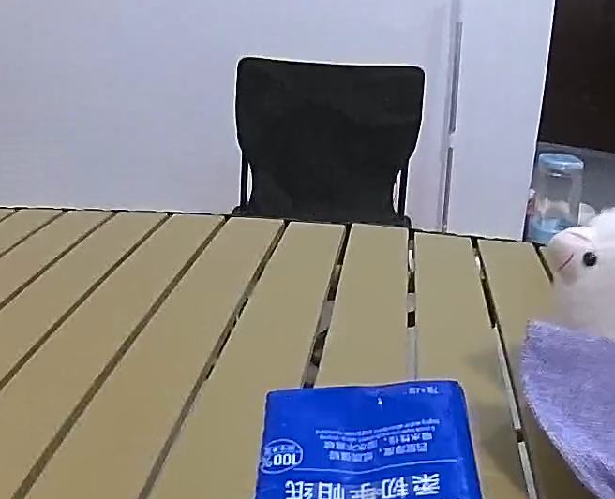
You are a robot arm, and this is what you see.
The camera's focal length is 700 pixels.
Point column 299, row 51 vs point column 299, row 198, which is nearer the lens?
point column 299, row 198
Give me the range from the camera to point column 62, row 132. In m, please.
1.916 m
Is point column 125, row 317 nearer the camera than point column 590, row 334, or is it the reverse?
point column 590, row 334
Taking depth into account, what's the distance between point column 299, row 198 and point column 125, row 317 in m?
0.944 m
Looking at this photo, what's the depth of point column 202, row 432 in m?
0.346 m
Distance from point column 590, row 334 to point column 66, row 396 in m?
0.285 m
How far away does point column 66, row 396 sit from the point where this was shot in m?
0.374 m
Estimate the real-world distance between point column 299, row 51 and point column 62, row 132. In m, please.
0.710 m
